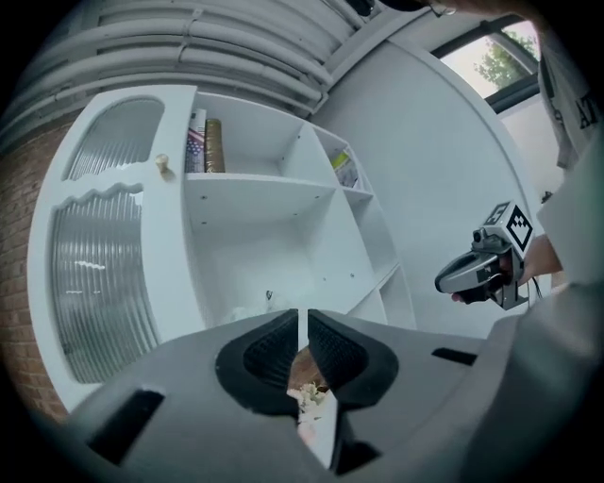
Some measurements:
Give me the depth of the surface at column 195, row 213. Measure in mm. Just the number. 276
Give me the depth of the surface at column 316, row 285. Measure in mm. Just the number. 556
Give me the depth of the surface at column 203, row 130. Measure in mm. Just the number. 234
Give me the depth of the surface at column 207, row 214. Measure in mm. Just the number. 302
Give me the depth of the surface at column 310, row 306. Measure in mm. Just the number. 512
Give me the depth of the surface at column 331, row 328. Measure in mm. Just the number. 74
